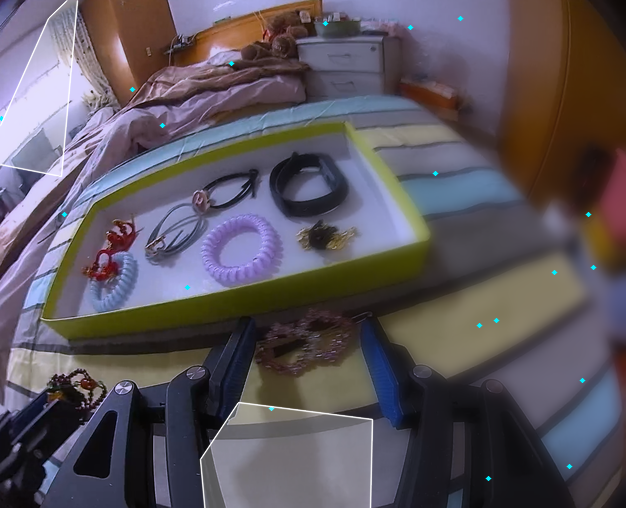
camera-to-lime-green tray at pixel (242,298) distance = 11.5cm.
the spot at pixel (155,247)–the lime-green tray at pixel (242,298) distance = 11.4cm.
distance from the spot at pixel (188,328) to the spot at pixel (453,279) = 15.9cm.
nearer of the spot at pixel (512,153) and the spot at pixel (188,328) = The spot at pixel (188,328).
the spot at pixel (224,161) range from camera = 21.4cm.
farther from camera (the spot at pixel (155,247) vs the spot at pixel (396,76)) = The spot at pixel (396,76).
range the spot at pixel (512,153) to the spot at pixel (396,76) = 66.9cm.
